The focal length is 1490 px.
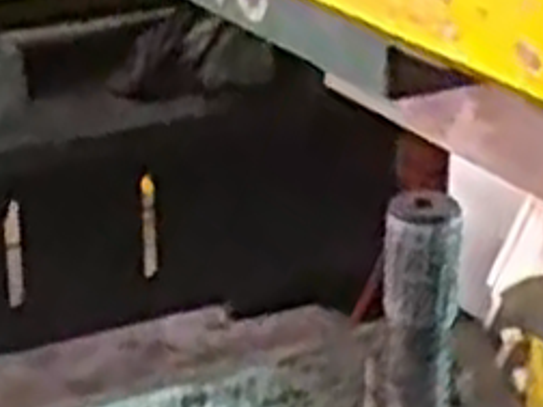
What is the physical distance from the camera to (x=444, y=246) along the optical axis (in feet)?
2.567

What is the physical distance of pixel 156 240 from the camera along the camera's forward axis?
4.829ft

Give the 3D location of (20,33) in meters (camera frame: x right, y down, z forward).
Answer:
(-0.215, -0.146, 1.281)

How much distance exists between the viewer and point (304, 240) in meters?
1.603

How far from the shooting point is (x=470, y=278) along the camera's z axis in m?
1.963

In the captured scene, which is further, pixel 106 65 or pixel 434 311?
pixel 106 65

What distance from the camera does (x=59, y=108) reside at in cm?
133.9

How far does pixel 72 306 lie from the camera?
58.79 inches

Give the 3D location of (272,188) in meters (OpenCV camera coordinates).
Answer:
(0.001, -0.015, 1.532)

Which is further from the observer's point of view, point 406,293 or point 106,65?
point 106,65

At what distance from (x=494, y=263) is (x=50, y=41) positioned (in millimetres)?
810

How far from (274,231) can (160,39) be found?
0.306m

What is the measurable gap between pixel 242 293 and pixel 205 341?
8.3 cm

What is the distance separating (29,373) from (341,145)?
1.350 ft

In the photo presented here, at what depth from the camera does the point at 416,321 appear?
0.791m

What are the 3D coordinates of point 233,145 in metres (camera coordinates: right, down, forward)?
(-0.037, -0.057, 1.460)

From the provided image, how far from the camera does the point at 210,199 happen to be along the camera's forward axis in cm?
149.7

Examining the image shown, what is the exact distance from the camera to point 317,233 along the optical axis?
1.605 meters

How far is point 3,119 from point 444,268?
2.065 feet

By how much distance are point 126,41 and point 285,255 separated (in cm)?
36.3
